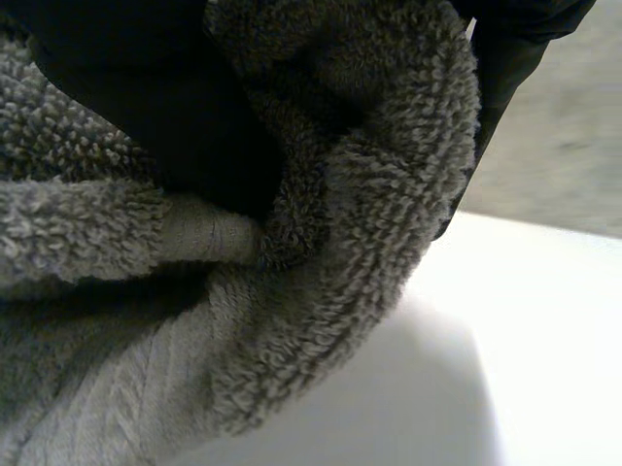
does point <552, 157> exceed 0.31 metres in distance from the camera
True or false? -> true
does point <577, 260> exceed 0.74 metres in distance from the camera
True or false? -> false
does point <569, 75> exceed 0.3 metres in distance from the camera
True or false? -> true
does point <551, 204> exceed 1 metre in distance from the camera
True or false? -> false
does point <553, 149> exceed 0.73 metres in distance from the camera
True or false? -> false
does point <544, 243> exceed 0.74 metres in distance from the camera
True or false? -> false
